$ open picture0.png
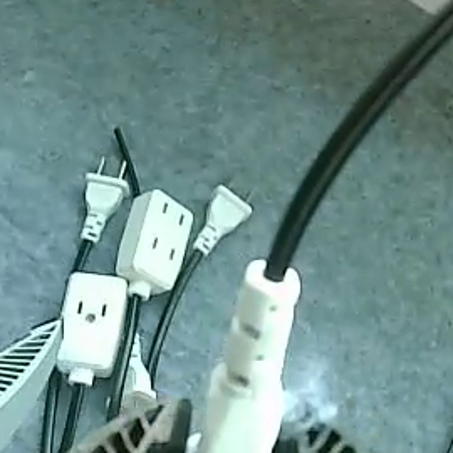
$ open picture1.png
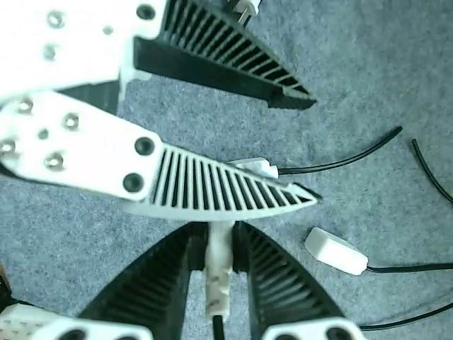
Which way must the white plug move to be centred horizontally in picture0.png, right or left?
right

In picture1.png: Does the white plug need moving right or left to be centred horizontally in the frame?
left

